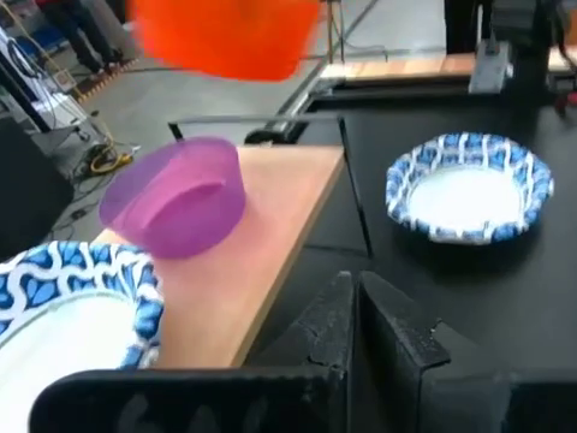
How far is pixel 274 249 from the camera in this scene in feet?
0.980

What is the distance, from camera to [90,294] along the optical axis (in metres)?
0.282

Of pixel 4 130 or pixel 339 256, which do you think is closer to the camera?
pixel 339 256

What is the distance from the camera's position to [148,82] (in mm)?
4264

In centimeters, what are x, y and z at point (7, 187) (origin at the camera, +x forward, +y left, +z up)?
(235.8, 160.3, 16.8)

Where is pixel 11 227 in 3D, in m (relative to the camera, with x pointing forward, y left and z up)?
(2.339, 1.573, -0.067)

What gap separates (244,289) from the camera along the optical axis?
0.280 meters

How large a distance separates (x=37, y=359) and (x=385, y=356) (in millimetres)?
276

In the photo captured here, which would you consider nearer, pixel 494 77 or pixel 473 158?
pixel 473 158

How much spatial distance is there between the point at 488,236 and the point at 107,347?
0.345m

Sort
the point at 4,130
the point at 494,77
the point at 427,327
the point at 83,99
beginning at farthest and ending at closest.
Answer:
the point at 83,99 > the point at 4,130 > the point at 494,77 > the point at 427,327

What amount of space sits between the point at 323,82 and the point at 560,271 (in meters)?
0.601

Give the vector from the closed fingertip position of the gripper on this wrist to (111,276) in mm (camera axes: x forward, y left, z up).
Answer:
(159, 136, -19)

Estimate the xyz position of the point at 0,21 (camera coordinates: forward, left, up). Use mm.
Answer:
(2996, 2073, 1413)

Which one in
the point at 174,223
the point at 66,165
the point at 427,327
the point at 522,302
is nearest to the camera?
the point at 427,327

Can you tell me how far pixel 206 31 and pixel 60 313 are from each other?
214mm

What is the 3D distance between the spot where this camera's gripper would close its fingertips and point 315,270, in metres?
0.369

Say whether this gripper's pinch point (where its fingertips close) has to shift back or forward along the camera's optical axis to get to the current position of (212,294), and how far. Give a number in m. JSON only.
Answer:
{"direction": "forward", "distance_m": 0.177}

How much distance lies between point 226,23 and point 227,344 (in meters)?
0.189

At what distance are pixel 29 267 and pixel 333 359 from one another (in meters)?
0.286

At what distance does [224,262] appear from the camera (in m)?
0.305

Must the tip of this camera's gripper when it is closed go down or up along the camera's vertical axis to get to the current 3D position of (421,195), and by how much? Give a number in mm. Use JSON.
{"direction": "up", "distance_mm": 48}

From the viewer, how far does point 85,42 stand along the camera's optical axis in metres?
4.802

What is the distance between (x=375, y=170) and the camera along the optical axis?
1.902ft

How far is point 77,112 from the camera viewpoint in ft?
11.594

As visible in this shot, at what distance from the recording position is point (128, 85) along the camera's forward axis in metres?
4.371
